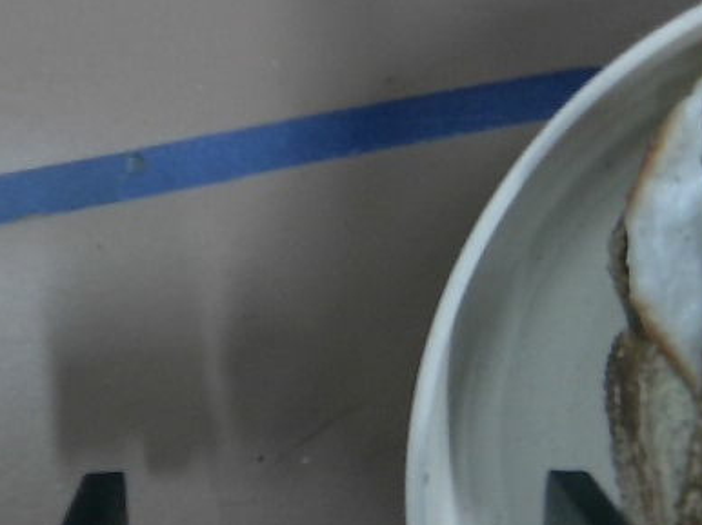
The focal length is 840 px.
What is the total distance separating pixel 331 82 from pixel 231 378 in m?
0.066

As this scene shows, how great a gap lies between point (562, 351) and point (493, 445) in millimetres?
25

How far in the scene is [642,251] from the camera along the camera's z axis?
0.553 ft

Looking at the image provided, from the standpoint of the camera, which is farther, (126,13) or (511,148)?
(511,148)

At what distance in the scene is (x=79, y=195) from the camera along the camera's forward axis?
166 millimetres

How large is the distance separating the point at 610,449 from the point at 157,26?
0.133 m

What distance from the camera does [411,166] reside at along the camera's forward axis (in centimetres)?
18.0

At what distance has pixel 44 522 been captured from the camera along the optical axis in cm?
17.3

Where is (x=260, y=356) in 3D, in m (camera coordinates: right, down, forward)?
(-0.019, 0.020, 0.178)

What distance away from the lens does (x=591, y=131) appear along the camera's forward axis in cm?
17.6

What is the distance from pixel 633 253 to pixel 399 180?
4.8cm

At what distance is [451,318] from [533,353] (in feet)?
0.136

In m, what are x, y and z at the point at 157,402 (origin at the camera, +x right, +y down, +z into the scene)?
(-0.040, 0.029, 0.175)

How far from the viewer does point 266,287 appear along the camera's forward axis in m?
0.177

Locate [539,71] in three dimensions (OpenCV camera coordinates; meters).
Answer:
(0.040, -0.041, 0.183)

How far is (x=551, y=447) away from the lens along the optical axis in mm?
193

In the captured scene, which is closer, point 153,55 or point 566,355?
point 153,55

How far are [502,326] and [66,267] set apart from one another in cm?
9.3

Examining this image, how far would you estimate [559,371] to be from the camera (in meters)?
0.191

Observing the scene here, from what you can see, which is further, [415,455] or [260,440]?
[260,440]

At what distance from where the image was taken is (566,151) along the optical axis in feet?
0.587
